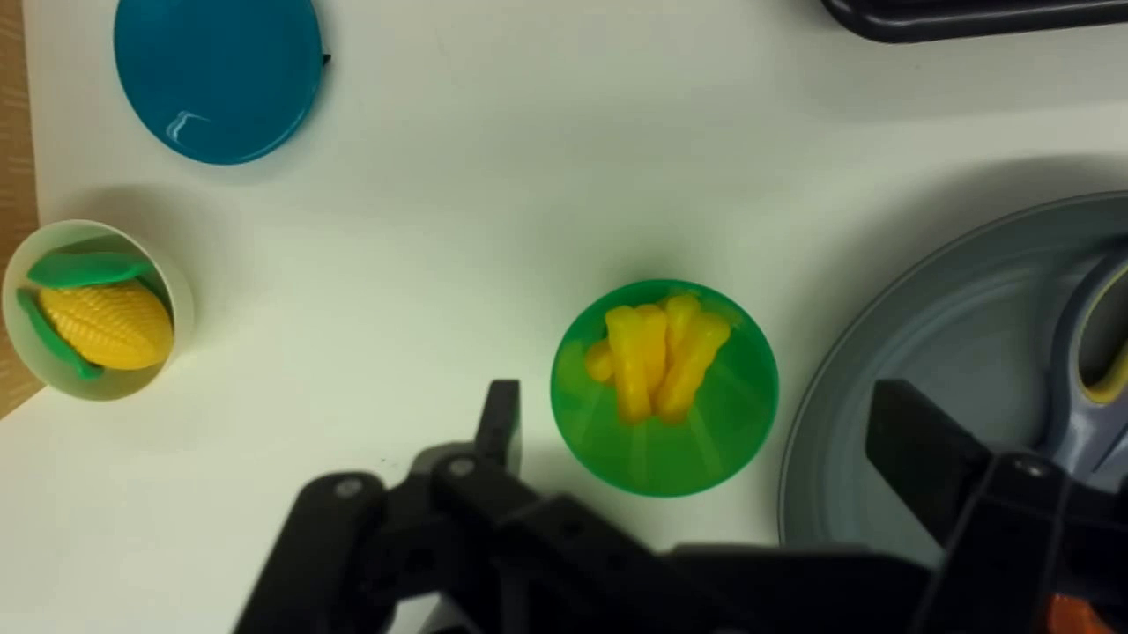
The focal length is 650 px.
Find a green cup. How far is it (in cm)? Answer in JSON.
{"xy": [671, 448], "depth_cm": 24.0}
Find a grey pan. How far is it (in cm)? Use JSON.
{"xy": [934, 342], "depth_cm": 27.7}
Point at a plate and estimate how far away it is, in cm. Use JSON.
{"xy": [218, 78], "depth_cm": 28.9}
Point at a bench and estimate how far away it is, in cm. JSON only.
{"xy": [423, 264], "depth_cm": 30.1}
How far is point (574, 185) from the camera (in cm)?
28.8
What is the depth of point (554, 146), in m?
0.286
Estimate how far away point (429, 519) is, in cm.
11.1
